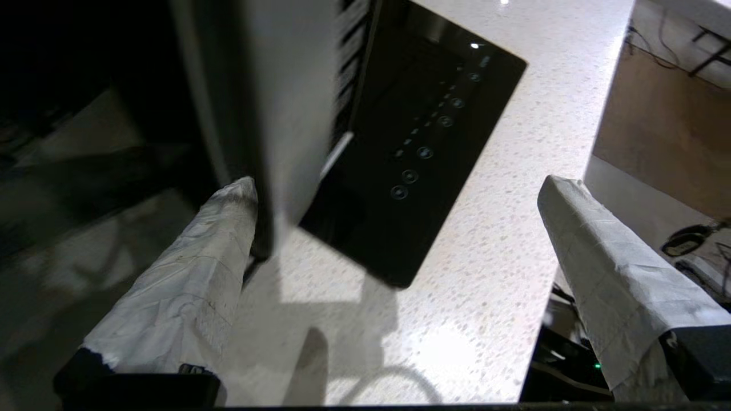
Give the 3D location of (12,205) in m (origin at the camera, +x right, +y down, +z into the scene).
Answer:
(-0.244, -0.004, 0.253)

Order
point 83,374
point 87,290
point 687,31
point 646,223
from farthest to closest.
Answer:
point 687,31 > point 646,223 > point 87,290 > point 83,374

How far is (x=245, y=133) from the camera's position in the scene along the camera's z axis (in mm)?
107

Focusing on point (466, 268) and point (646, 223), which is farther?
point (646, 223)

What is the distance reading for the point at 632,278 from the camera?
3.14 inches

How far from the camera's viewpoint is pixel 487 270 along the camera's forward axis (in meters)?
0.287

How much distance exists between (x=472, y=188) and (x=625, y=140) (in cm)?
156.2

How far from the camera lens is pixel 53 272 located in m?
0.240

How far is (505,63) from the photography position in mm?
393

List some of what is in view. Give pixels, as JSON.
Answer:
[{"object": "silver handle", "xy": [285, 85]}]

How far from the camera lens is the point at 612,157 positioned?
1456 mm

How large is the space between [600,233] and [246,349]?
21.5 cm

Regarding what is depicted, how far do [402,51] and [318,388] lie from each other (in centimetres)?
31.7

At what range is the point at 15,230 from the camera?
9.71 inches

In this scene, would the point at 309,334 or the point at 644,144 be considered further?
the point at 644,144

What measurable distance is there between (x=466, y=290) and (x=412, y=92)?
19.0 centimetres

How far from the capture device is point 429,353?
0.833 ft

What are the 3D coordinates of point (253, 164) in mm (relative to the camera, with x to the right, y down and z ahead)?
(-35, -15, 117)
